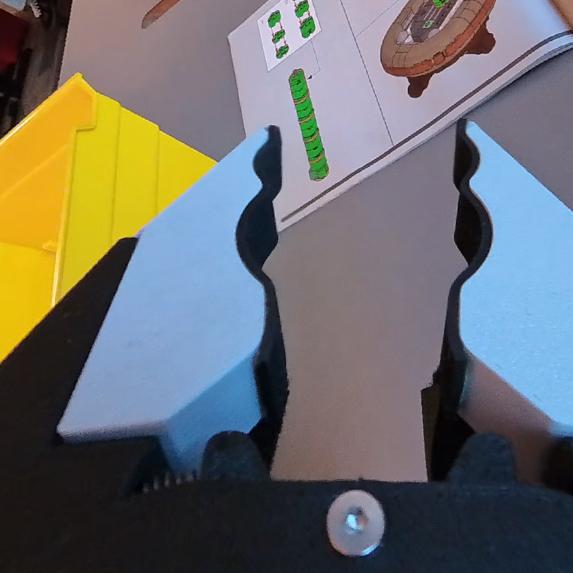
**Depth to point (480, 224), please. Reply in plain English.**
In this image, the depth of point (480, 224) is roughly 3.6 in.

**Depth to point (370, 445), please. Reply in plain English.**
In this image, the depth of point (370, 445) is roughly 9.2 in.

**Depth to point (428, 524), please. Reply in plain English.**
In this image, the depth of point (428, 524) is roughly 2.2 in.

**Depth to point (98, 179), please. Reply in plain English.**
In this image, the depth of point (98, 179) is roughly 10.2 in.

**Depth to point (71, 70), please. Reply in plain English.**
In this image, the depth of point (71, 70) is roughly 21.7 in.

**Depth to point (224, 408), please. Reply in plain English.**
In this image, the depth of point (224, 408) is roughly 3.0 in.

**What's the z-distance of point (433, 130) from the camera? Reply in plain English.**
The depth at point (433, 130) is 8.9 in.

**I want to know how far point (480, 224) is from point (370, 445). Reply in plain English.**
The real-world distance between point (480, 224) and point (370, 445) is approximately 6.4 in.

